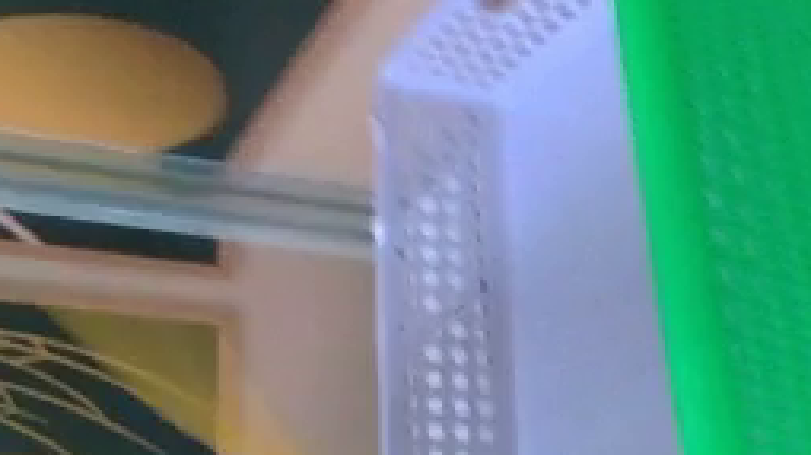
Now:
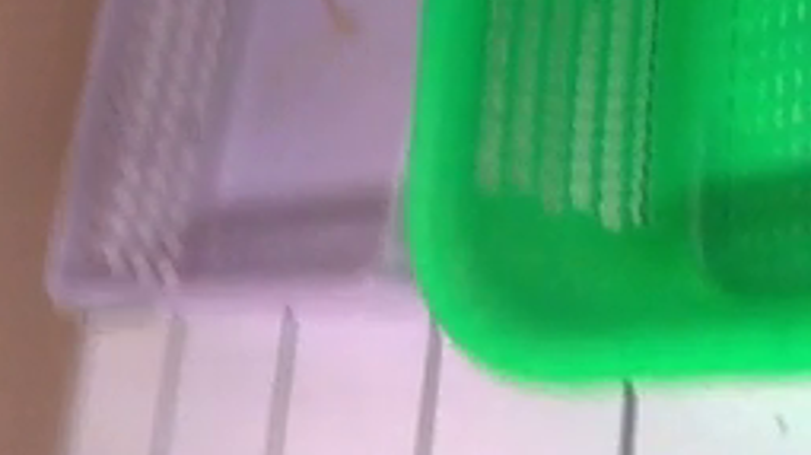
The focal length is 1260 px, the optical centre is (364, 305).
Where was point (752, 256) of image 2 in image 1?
out of view
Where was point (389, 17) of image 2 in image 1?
[639, 323]
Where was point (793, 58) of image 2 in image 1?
out of view
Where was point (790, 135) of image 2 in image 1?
out of view
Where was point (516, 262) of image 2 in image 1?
out of view
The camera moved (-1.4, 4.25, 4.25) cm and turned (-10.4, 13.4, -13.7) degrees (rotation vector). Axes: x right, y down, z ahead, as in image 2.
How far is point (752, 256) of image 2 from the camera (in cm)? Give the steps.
In image 1: out of view, so can't triangulate
Estimated depth: about 39.6 cm
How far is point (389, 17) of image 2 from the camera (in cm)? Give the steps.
In image 1: (639, 323)
Lens distortion: small
Without the rotation = (639, 323) rotated by (10.4, -13.4, 13.7) degrees = (359, 125)
Shift in y = 125 - 17 = 108 px
Pixels from centre = 125 - 305 = -180 px
Depth = (focal length * move down - pixels from centre * move ahead) / shift = (1260 * 4.25 - (-180) * 4.25) / 108 = (5355 - (-765)) / 108 = 6120 / 108 = 56.7 cm
